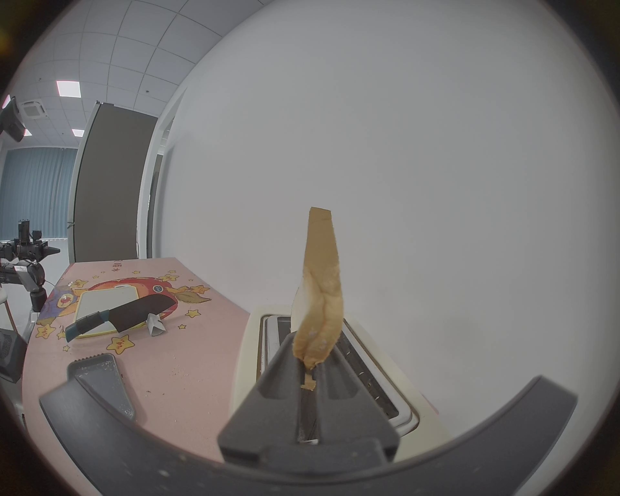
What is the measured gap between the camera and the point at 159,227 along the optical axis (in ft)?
3.47

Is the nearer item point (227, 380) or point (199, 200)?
point (227, 380)

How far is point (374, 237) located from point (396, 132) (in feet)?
0.65

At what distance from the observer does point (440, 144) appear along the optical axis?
0.21 meters

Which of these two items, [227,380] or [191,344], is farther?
[191,344]

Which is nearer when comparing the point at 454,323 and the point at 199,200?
the point at 454,323

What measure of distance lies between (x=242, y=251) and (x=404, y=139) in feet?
1.51

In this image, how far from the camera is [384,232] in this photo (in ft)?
0.86

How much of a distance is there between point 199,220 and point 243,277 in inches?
14.68

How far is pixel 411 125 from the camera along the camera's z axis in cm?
22.8

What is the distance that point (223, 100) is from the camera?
1.841 feet

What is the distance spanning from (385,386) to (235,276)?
474 millimetres

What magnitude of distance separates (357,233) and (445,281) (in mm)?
162

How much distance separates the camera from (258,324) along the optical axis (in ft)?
0.53

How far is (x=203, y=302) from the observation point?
17.60 inches

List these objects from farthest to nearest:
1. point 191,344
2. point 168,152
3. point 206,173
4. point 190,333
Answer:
point 168,152
point 206,173
point 190,333
point 191,344

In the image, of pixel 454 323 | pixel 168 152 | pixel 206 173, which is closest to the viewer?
pixel 454 323

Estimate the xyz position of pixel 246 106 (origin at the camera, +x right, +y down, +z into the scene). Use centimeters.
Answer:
(-22.4, -49.7, 46.5)

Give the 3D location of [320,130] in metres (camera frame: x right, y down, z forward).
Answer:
(0.023, -0.253, 0.323)

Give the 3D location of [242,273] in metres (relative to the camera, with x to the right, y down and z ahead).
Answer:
(-0.194, 0.079, 0.457)

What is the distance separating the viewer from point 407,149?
9.31 inches

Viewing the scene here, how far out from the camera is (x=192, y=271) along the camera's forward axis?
661 millimetres

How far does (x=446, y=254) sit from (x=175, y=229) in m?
1.15
